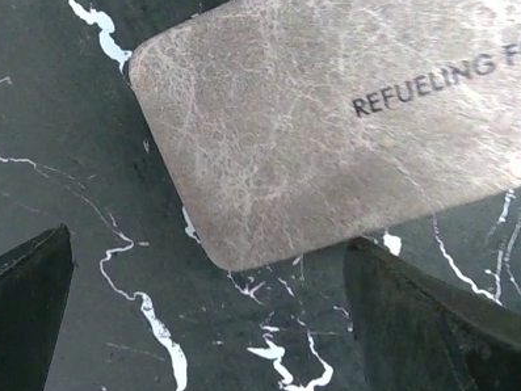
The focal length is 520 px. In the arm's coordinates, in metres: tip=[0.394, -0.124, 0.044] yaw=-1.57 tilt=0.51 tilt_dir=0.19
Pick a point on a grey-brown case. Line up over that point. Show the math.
Grey-brown case: pixel (442, 66)
Spot straight below the gripper: (200, 242)
Error right in the image ≈ 0.056 m
Error up in the image ≈ 0.054 m
Image right, in the arm's axes = (cos(yaw), sin(yaw)) = (cos(-1.57), sin(-1.57)) = (0.001, -1.000)
Image up, in the arm's axes = (-sin(yaw), cos(yaw)) = (1.000, 0.001)
Move = error right · image right + error up · image up = 0.056 · (0.001, -1.000) + 0.054 · (1.000, 0.001) = (0.054, -0.056) m
Target = tip + move = (0.394, -0.124) + (0.054, -0.056) = (0.448, -0.180) m
Length of the move = √(0.054² + (-0.056)²) = 0.078 m
Lined up before the move (within 0.02 m)? 0.078 ≥ 0.02, so no
